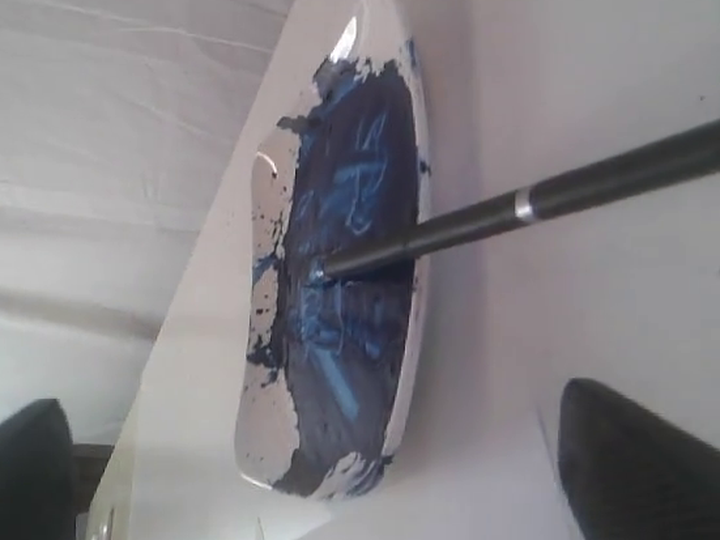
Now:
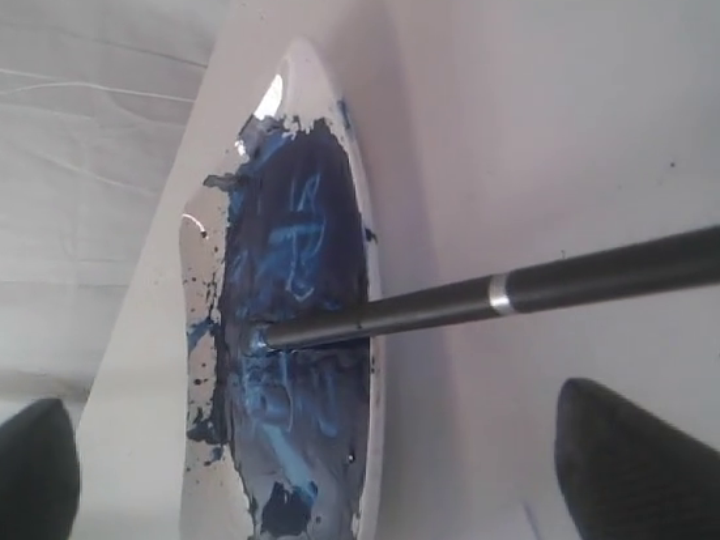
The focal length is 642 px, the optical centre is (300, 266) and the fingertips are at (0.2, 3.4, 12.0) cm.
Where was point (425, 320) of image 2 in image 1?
[462, 236]
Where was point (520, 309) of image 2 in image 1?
[543, 216]
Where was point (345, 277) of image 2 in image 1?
[400, 211]
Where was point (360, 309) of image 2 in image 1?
[407, 232]
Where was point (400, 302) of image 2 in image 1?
[442, 221]
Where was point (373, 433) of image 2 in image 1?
[409, 345]
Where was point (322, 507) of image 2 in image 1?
[361, 420]
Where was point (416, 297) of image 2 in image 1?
[456, 215]
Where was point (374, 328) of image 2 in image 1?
[418, 247]
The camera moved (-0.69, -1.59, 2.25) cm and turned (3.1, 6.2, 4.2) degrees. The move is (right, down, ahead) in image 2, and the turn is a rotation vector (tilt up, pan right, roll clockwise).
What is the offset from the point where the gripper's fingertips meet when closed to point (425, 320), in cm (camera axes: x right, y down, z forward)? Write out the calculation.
Same point in image 1: (462, 236)
Lens distortion: small
Without the rotation = (462, 236) rotated by (-3.1, -6.2, -4.2) degrees = (388, 262)
Parallax in y = 262 - 320 = -58 px
Pixels from centre = 262 - 266 = -4 px
Depth = (focal length * move down - pixels from centre * move ahead) / parallax = (642 * (-1.59) - (-4) * 2.25) / (-58) = (-1020.78 - (-9)) / (-58) = -1011.78 / (-58) = 17.4 cm
Right of the camera = (x - centre x) * depth / focal length = (425 - 300) * 17.4 / 642 = 3.4 cm
Down from the camera = (y - centre y) * depth / focal length = (320 - 266) * 17.4 / 642 = 1.5 cm
Offset = (right, down, depth) - fingertips = (3.4, 1.5, 17.4) - (0.2, 3.4, 12.0) = (3.2, -1.9, 5.4) cm
Between the fingers? no
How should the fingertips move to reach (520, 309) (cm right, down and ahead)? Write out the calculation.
Same point in image 1: (543, 216)
Lens distortion: small
Without the rotation = (543, 216) rotated by (-3.1, -6.2, -4.2) degrees = (463, 237)
Parallax in y = 237 - 309 = -72 px
Pixels from centre = 237 - 266 = -29 px
Depth = (focal length * move down - pixels from centre * move ahead) / parallax = (642 * (-1.59) - (-29) * 2.25) / (-72) = (-1020.78 - (-65.25)) / (-72) = -955.53 / (-72) = 13.3 cm
Right of the camera = (x - centre x) * depth / focal length = (520 - 300) * 13.3 / 642 = 4.6 cm
Down from the camera = (y - centre y) * depth / focal length = (309 - 266) * 13.3 / 642 = 0.9 cm
Offset = (right, down, depth) - fingertips = (4.6, 0.9, 13.3) - (0.2, 3.4, 12.0) = (4.4, -2.5, 1.3) cm
Between the fingers? no
